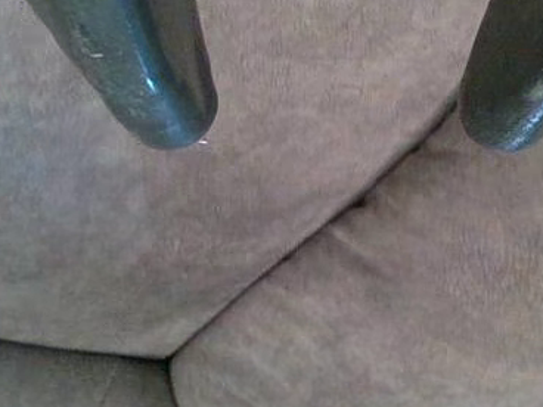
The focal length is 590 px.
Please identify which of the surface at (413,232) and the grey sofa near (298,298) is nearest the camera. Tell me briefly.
I'd say the surface at (413,232).
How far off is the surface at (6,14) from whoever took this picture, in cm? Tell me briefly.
I'd estimate 29.0 centimetres.
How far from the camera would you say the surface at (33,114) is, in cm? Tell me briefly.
33.5 centimetres, roughly.
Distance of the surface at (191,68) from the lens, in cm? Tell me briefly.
It's 8.3 centimetres away.
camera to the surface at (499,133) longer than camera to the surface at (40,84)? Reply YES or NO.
NO
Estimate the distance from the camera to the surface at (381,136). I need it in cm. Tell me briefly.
Around 37.7 centimetres.
